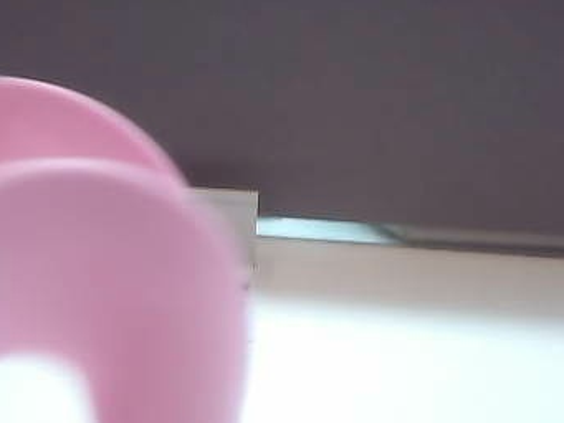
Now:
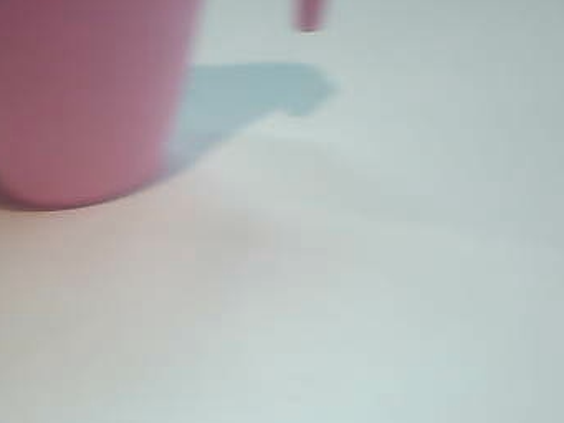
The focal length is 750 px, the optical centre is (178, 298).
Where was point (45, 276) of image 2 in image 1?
out of view
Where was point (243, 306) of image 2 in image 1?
out of view
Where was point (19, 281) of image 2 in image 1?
out of view
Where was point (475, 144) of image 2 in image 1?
out of view
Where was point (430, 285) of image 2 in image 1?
out of view
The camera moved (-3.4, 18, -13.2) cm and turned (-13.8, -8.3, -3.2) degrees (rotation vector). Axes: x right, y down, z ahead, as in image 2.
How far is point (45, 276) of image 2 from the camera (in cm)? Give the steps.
Same point in image 1: out of view, so can't triangulate
Depth ≈ 31.2 cm
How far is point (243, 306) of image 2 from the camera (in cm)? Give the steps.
Same point in image 1: out of view, so can't triangulate
Depth ≈ 29.2 cm
